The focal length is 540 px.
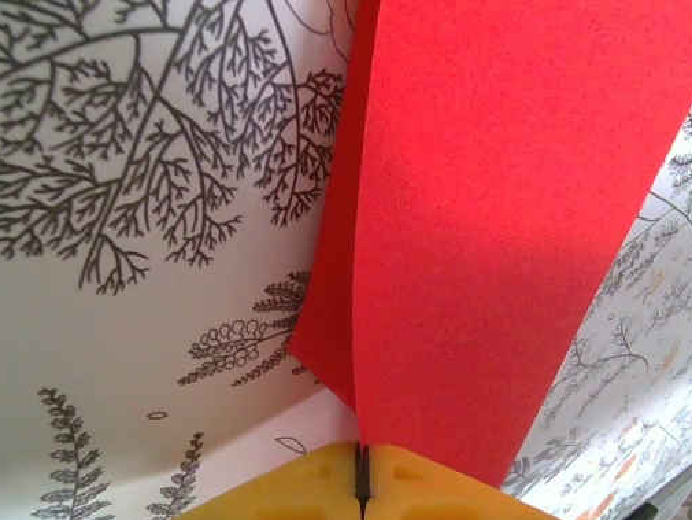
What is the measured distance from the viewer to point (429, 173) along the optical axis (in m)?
0.090

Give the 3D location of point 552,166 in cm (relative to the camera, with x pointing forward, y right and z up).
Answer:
(10.9, 4.2, 1.9)

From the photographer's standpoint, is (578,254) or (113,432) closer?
(113,432)

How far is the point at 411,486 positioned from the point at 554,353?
3.23 inches

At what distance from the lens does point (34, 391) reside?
7.0 centimetres

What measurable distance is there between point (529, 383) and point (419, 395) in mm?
43

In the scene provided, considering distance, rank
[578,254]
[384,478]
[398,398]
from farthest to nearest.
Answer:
[578,254], [398,398], [384,478]

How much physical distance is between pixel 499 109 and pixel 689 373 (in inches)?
12.08

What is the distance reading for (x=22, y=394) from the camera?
69 millimetres

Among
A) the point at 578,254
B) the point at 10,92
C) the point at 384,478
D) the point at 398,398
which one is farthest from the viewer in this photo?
the point at 578,254

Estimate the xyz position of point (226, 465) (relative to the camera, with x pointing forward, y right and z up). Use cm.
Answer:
(10.0, -2.3, -3.9)

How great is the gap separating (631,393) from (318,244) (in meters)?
0.232

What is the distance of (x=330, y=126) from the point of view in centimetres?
7.9

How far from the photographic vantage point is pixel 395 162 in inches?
3.33

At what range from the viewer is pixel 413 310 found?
10.0 centimetres

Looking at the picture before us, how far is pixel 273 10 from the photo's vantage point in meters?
0.066

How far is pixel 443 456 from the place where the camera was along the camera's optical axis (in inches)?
5.04

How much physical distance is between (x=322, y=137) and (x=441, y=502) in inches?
2.10

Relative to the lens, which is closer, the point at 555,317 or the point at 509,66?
the point at 509,66

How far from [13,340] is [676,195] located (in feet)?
0.612

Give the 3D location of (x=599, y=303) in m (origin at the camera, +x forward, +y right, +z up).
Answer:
(0.176, 0.084, -0.015)

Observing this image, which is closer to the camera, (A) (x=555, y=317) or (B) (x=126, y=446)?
(B) (x=126, y=446)

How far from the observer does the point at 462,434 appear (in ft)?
0.425
